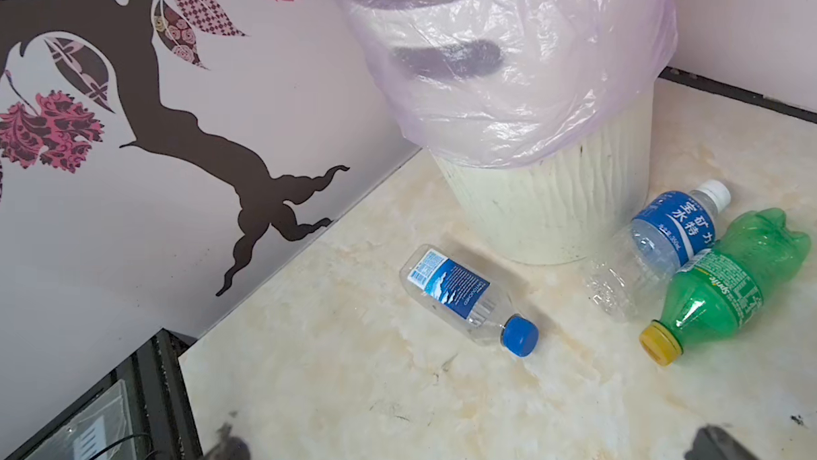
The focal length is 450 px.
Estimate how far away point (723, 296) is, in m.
0.358
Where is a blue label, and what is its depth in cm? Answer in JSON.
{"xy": [442, 277], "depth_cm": 46.1}
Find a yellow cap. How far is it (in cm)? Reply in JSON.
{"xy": [657, 339], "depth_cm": 36.6}
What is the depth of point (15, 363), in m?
0.538
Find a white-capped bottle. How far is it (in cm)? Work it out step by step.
Pixel: (671, 229)
Edge pixels: (604, 310), (717, 180)
Span in the image = sqrt((717 - 604)^2 + (310 - 180)^2) = 172 px
Actual span: about 16.2 cm
Depth = focal length * actual span / span in the image = 450 * 16.2 / 172 = 42.4 cm
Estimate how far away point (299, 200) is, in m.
0.684
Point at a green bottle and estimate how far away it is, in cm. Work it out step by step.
Pixel: (715, 296)
Edge pixels: (650, 356), (785, 226)
Span in the image = sqrt((785 - 650)^2 + (356 - 226)^2) = 187 px
Actual span: about 15.4 cm
Depth = focal length * actual span / span in the image = 450 * 15.4 / 187 = 37.1 cm
